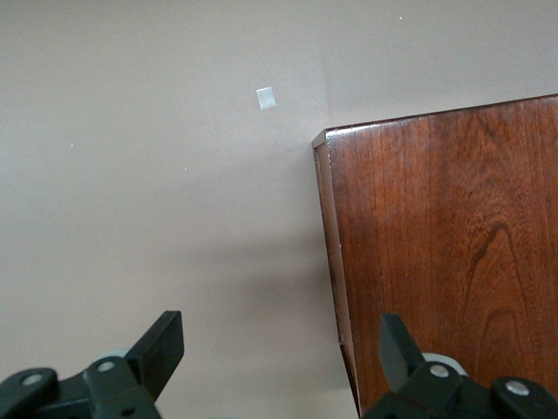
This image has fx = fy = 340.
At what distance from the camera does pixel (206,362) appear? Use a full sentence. Looking through the camera, pixel (206,362) is about 57.1cm away.
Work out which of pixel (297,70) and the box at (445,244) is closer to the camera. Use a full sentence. Weighing pixel (297,70) against the box at (445,244) for camera distance, the nearer is the box at (445,244).
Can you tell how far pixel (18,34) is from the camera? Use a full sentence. Measured from the camera, pixel (18,34) is 50.2cm away.
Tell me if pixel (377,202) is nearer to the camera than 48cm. yes
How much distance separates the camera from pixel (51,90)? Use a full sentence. Relative to the camera, pixel (51,90) sits at a depth of 51.3cm.
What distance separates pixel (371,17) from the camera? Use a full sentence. Measured from the camera, pixel (371,17) is 48.8cm away.
